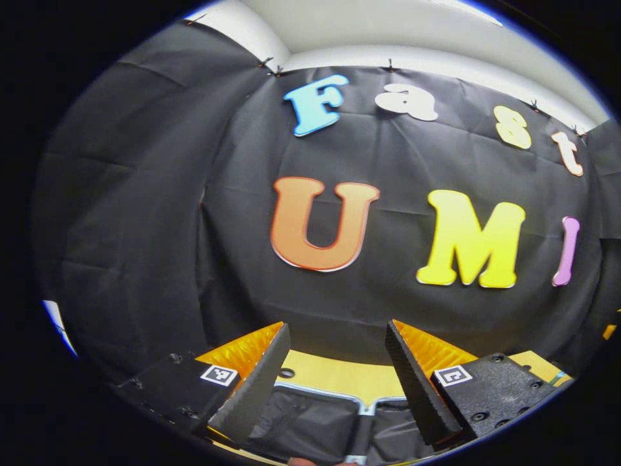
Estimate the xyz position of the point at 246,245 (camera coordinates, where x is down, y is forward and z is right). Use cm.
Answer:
(4.3, 61.2, -19.8)

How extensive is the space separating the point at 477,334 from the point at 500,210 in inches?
17.76

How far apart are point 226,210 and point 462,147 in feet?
2.62

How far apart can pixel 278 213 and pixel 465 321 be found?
26.84 inches

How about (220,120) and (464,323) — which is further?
(220,120)

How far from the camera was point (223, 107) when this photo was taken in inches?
23.72

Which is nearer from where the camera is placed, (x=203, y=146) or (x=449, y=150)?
(x=449, y=150)

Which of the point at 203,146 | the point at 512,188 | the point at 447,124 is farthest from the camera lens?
the point at 203,146

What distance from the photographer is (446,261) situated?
0.46 meters

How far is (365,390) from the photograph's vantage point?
370 millimetres

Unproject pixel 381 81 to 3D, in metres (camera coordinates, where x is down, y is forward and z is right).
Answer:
(-0.698, 0.572, 0.248)

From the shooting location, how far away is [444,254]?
46.2 cm

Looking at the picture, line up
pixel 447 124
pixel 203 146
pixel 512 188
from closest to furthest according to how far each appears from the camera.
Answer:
1. pixel 512 188
2. pixel 447 124
3. pixel 203 146

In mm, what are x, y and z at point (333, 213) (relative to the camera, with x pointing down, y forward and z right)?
(-63, 571, 64)

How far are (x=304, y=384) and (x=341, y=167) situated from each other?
0.71m

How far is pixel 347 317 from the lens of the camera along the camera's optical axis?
0.53m

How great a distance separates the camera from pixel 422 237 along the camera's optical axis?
48.7 cm

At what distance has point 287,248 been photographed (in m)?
0.60

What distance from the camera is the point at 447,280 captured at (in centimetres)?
45.2

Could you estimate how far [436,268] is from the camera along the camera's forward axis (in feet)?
1.52

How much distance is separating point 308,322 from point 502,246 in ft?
2.11

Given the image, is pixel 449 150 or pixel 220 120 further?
pixel 220 120

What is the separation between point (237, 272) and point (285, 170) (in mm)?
398
